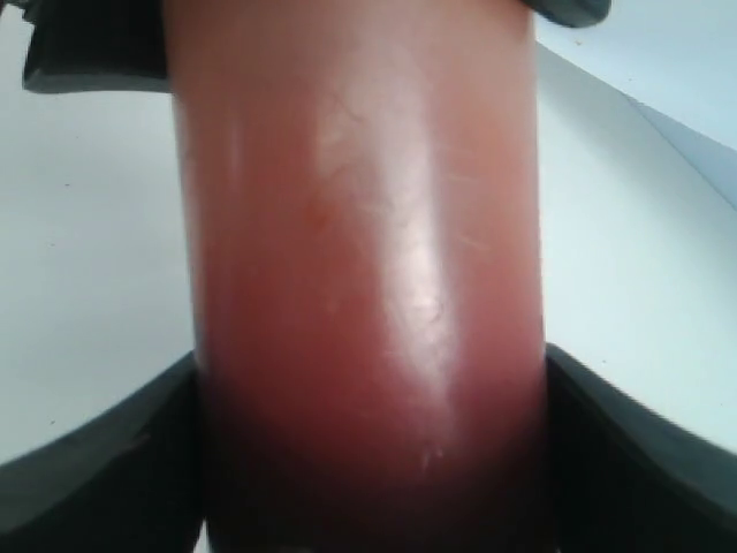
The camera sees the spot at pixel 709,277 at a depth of 391 millimetres.
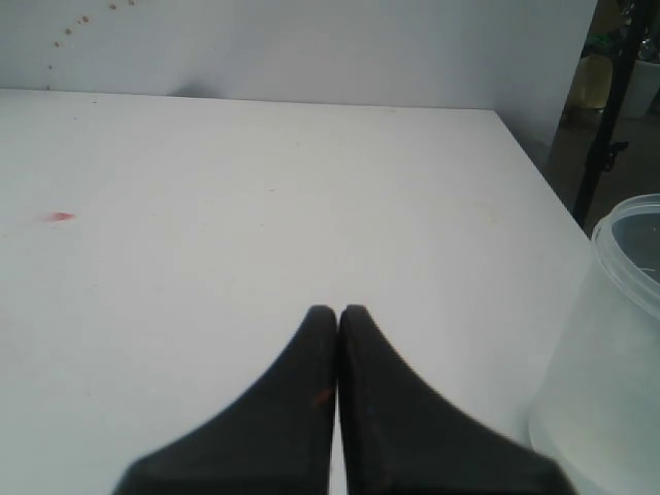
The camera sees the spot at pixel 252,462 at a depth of 55 millimetres.
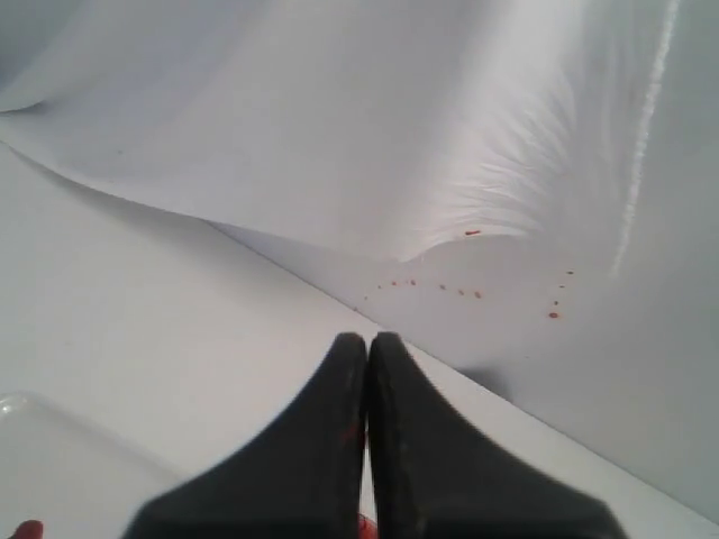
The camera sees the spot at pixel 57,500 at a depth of 473 millimetres.
